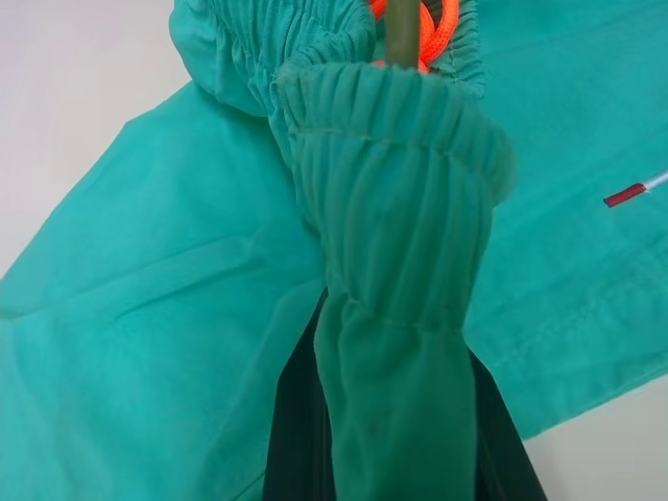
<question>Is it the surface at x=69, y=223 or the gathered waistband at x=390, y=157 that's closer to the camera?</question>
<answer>gathered waistband at x=390, y=157</answer>
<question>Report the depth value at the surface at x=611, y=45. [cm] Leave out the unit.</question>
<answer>15.0</answer>
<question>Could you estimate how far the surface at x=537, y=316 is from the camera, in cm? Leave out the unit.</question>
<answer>13.1</answer>
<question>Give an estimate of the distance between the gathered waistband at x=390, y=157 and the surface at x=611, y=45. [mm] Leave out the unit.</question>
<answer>146</answer>
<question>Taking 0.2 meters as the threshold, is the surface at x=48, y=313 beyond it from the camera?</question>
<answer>Nope</answer>
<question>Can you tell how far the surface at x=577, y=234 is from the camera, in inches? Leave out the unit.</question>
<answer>5.4</answer>
